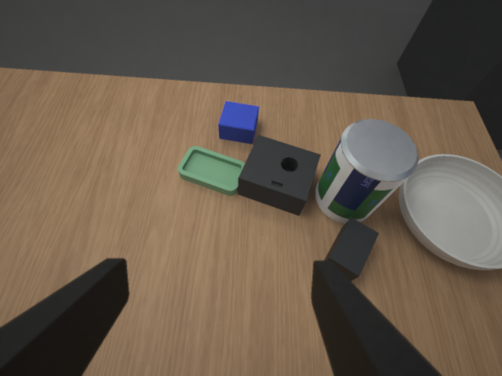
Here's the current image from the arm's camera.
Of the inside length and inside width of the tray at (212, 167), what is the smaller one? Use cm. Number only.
3.6

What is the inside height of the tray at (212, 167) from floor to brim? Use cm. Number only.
0.8

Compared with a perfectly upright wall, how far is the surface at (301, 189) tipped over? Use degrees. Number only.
90

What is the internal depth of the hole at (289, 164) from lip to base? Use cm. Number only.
2.5

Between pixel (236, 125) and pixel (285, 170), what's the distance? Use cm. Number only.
9.5

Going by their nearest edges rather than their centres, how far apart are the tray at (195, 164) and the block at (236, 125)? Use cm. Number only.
3.2

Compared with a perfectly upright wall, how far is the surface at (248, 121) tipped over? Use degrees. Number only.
90

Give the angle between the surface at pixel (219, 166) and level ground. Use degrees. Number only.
0

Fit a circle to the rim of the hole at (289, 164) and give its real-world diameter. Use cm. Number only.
2.1

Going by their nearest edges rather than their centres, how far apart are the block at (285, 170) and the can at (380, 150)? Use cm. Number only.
0.9

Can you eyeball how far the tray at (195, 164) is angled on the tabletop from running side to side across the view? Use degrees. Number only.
21

